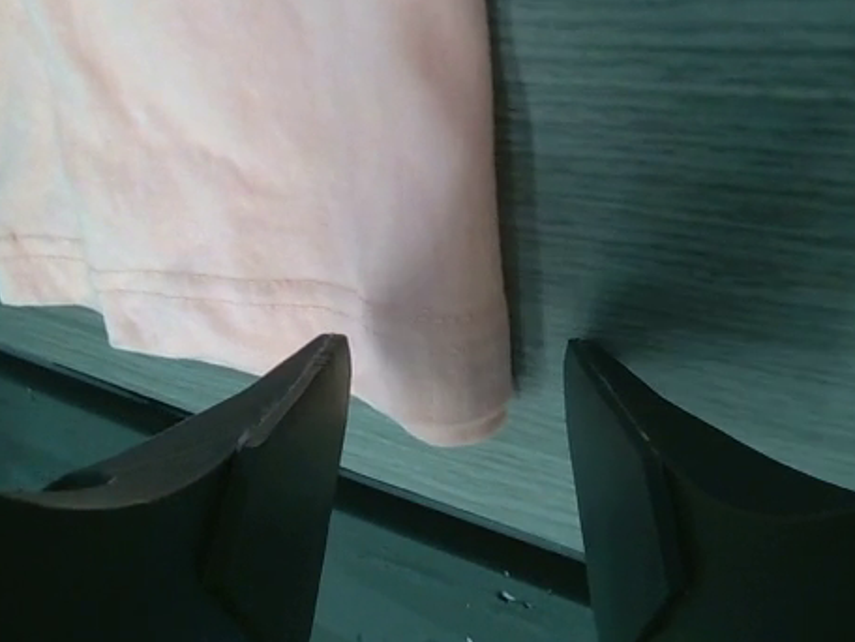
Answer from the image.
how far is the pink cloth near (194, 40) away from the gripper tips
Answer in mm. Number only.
95
